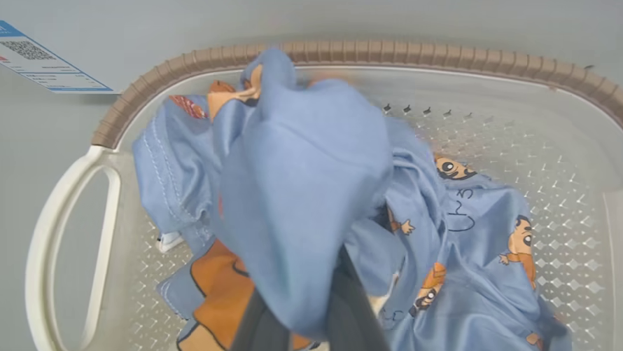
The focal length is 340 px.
Depth of the basket near x=484, y=54 from the viewer in mm? Answer: Maybe 168 millimetres.
Measured from the camera, is the spot at pixel x=21, y=137 farther than the spot at pixel x=139, y=104? Answer: Yes.
Which object lies further away from the lens, the spot at pixel x=3, y=116 or the spot at pixel x=463, y=225? Answer: That's the spot at pixel x=3, y=116.
How far apart are the basket near x=484, y=54 and the spot at pixel x=139, y=104 in real space, point to point in mm? Answer: It's about 172 millimetres.
